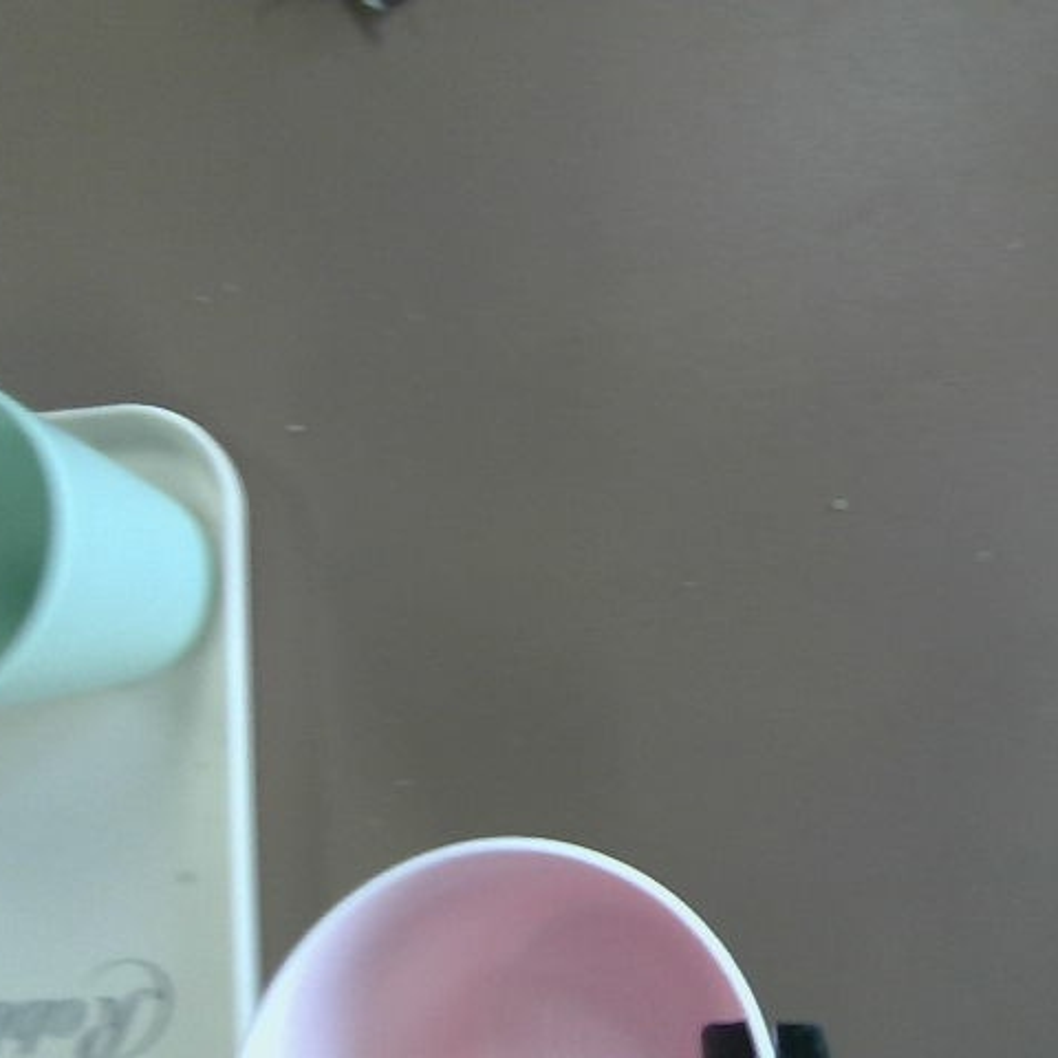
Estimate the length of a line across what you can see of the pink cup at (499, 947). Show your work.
Physical size ≈ 7.6 cm
Opposite edges: (296, 947), (724, 947)
Size in the image = 724 − 296 = 428 px
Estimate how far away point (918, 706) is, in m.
0.272
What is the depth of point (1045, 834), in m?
0.265
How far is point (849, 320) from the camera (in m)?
0.292
